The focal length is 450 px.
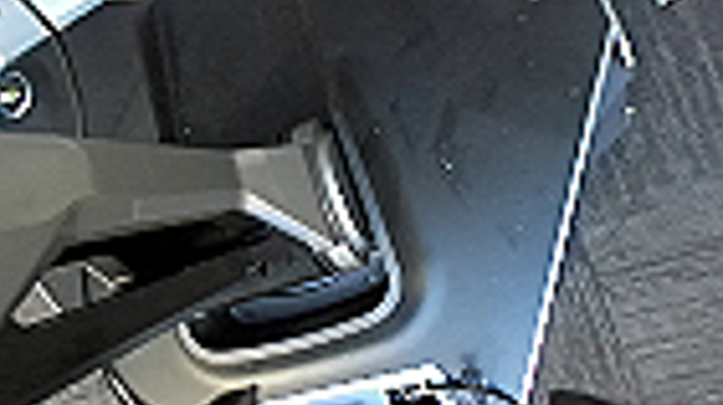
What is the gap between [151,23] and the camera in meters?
0.50

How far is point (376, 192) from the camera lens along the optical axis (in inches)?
15.92

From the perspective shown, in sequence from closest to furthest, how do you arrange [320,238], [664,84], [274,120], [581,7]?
[320,238], [581,7], [274,120], [664,84]

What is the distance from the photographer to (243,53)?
478 mm

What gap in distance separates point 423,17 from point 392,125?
100mm

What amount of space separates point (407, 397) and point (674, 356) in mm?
468

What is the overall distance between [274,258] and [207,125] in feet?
0.88

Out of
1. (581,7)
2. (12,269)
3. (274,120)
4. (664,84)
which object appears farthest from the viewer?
(664,84)

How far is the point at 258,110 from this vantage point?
0.46m

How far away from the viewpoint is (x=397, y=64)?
406 mm

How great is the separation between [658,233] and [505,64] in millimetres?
415

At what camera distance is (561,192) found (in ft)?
1.22

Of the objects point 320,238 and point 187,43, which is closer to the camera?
point 320,238

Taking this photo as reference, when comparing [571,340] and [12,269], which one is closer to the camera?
[12,269]

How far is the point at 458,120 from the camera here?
0.39 m

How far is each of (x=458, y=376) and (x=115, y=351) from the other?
0.985 feet

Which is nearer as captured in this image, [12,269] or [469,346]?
[12,269]

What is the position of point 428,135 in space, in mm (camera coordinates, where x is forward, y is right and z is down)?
(396, 58, -58)

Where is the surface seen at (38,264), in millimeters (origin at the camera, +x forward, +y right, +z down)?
(120, -91, 17)

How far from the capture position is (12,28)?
65.4 centimetres

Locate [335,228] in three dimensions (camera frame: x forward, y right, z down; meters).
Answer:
(0.326, -0.019, 0.018)

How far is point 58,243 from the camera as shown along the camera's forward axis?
13.0 centimetres

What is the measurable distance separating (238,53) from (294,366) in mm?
330
